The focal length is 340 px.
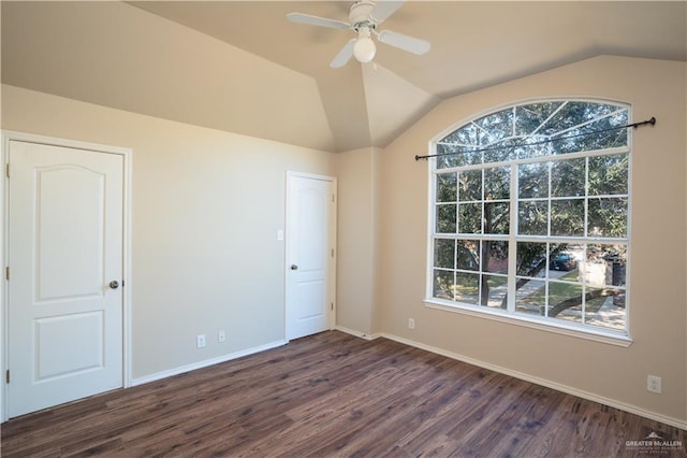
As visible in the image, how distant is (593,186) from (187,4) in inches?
140

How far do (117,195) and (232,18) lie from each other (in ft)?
5.90

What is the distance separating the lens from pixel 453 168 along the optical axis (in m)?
3.89

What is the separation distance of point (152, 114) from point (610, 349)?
4.50 meters

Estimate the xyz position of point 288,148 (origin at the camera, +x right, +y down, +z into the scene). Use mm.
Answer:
(-692, -1001, 4227)

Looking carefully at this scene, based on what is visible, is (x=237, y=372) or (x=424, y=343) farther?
(x=424, y=343)

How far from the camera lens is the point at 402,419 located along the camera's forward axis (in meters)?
2.62

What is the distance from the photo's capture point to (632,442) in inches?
91.6

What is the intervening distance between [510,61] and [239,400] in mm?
3782

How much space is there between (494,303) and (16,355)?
13.9ft

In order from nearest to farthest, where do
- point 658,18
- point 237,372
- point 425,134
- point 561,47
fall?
point 658,18, point 561,47, point 237,372, point 425,134

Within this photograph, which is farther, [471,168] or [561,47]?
[471,168]

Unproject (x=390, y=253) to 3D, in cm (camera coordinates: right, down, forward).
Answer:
(61, 32, 444)

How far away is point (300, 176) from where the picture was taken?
438 cm

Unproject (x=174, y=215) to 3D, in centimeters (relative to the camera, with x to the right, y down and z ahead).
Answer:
(-166, -13, 332)

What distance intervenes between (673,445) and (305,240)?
3759 millimetres

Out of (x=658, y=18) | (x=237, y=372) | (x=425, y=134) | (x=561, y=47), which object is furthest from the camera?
(x=425, y=134)

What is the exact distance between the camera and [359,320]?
4.51 m

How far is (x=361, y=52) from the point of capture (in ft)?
6.74

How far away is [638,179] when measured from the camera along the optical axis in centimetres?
268

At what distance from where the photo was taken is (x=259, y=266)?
3.99 meters

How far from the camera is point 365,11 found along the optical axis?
6.73 ft
